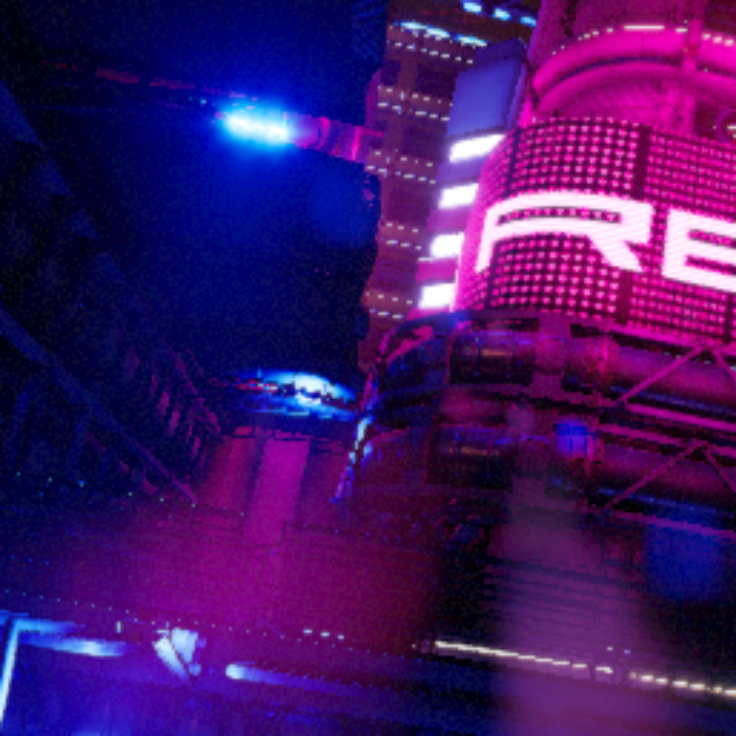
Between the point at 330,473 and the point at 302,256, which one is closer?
the point at 302,256

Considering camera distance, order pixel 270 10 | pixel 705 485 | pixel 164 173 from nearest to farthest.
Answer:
pixel 270 10 → pixel 164 173 → pixel 705 485

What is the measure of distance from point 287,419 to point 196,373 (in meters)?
5.27

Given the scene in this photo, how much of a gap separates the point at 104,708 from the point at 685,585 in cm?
1681

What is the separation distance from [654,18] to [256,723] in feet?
83.1

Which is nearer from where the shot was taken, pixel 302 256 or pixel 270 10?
pixel 270 10

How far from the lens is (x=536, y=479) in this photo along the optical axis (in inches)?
802

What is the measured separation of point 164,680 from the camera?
10.2m

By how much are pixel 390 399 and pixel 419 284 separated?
18.5m

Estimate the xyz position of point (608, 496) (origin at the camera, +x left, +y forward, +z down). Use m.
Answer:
(-5.66, 20.66, 2.99)

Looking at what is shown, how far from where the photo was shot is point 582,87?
94.2ft

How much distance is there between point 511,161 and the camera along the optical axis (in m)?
26.4

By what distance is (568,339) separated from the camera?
22.0 metres

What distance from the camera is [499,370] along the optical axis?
22313 mm

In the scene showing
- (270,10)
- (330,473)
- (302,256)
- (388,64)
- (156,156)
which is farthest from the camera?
(388,64)

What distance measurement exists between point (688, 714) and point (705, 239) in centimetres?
1677

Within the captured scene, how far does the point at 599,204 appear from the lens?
24.3 meters

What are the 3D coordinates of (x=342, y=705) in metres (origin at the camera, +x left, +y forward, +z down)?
(0.21, 10.11, 3.67)

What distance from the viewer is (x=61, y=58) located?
11.9 meters

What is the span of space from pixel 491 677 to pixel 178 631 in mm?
3470

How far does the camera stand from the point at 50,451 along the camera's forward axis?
57.0ft

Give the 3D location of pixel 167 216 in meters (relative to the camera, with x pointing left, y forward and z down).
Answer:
(3.18, 15.89, -2.52)

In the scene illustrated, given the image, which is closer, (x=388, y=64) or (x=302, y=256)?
(x=302, y=256)
